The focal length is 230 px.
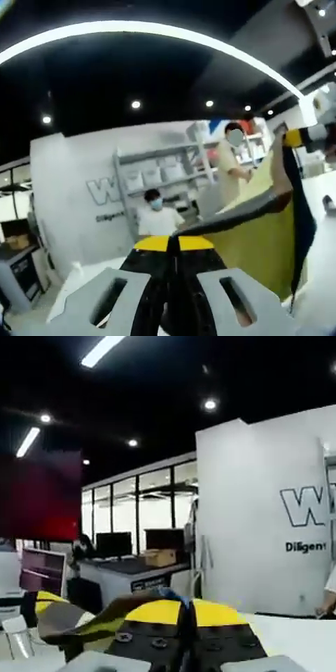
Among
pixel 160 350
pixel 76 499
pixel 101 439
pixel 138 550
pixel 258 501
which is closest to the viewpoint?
pixel 76 499

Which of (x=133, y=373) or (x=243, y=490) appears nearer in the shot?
(x=133, y=373)

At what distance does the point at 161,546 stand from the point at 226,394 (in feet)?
9.07

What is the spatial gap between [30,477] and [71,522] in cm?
28.9

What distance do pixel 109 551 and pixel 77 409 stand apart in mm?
2144

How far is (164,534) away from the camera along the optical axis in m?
4.12

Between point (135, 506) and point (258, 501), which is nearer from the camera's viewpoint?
point (258, 501)

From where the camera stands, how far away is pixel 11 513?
851mm

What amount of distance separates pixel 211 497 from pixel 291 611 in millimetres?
1846

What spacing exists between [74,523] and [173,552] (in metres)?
2.16

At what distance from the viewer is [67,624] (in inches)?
9.43

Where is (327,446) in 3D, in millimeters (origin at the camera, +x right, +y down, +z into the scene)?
(1535, -544, 1773)

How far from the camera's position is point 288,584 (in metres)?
2.38

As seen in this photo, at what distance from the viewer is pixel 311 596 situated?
2.16 metres

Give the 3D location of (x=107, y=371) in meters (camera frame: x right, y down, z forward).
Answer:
(-0.747, -1.562, 2.334)

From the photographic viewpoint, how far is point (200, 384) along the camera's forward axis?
2.65 meters

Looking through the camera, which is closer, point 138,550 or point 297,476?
point 297,476

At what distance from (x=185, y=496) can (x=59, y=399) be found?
8.831 ft

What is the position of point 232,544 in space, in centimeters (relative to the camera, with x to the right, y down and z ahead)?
(82.3, 52.6, 285.6)

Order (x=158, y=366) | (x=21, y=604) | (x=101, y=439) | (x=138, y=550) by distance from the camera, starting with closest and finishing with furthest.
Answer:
(x=21, y=604) → (x=158, y=366) → (x=101, y=439) → (x=138, y=550)

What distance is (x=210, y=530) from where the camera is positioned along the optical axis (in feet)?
9.87

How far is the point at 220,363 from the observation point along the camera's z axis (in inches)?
87.82

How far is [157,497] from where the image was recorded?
461.9cm
